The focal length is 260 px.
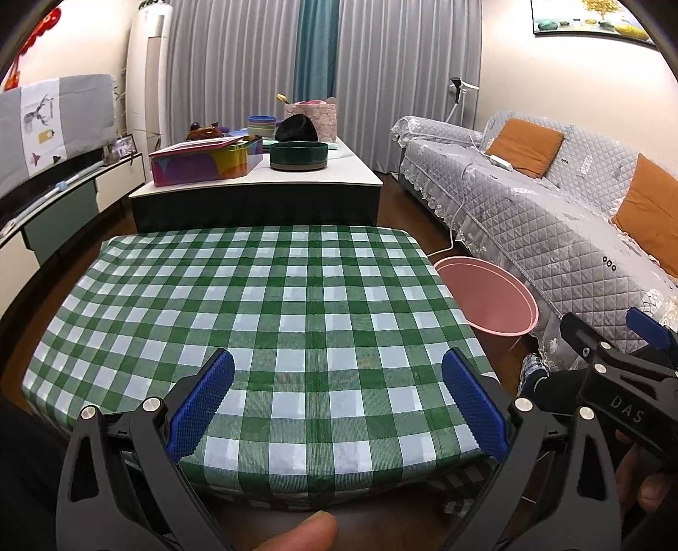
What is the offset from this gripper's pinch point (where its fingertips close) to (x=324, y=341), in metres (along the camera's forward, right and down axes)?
(0.170, -0.017, 0.042)

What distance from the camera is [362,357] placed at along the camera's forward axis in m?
0.285

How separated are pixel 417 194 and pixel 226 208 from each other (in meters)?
1.340

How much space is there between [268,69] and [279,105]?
36.5cm

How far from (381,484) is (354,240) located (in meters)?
0.416

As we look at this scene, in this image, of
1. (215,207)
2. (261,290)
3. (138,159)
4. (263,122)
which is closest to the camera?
(261,290)

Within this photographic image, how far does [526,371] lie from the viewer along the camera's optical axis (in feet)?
1.860

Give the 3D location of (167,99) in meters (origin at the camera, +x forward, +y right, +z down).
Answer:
(1.521, -1.514, -1.562)

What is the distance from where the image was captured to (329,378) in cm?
25.9

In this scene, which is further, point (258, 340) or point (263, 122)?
point (263, 122)

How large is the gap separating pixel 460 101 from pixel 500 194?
5.508 feet

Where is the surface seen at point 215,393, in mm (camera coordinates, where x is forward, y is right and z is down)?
(90, -50, 48)

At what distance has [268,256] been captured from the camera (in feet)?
1.453

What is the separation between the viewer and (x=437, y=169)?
124.4 centimetres

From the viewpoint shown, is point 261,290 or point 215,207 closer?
point 261,290

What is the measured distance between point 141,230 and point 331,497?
65.1cm

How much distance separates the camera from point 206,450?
175 mm

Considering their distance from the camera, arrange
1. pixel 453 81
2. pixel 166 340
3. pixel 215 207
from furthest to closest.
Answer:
pixel 453 81, pixel 215 207, pixel 166 340

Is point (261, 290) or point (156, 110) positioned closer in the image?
point (261, 290)

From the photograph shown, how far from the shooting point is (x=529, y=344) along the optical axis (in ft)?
2.262

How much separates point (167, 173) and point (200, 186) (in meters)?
0.111

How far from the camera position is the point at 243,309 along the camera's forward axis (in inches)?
13.11

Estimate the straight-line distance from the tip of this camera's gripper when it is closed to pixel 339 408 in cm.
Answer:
13.7

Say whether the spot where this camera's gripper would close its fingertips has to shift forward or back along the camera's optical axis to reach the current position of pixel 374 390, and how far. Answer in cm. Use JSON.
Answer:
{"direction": "forward", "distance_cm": 11.9}

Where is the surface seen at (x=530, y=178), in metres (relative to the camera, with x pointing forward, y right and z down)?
(1.038, 1.014, -0.521)

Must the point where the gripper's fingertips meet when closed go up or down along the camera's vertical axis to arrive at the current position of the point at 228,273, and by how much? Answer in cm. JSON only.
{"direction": "up", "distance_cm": 4.0}

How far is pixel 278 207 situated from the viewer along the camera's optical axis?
0.515m
